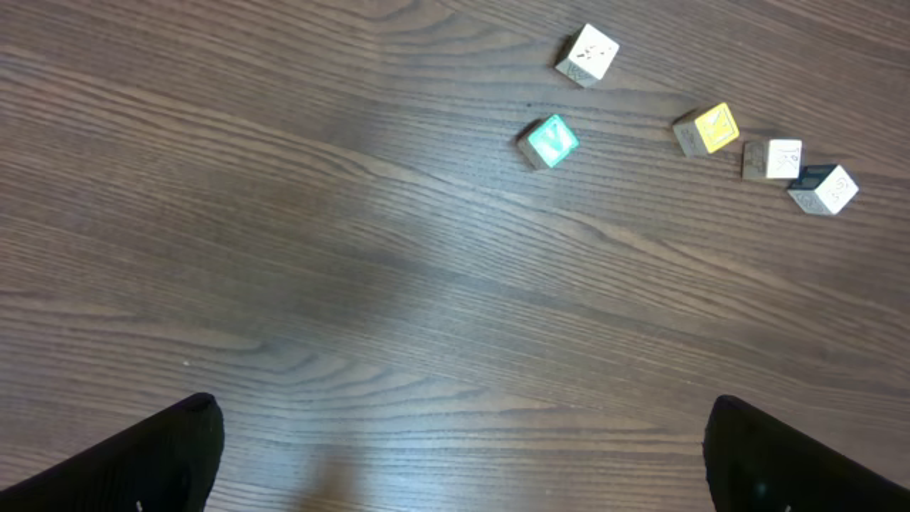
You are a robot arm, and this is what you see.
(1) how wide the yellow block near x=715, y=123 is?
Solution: approx. 3.0 cm
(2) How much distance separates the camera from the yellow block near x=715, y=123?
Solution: approx. 35.7 cm
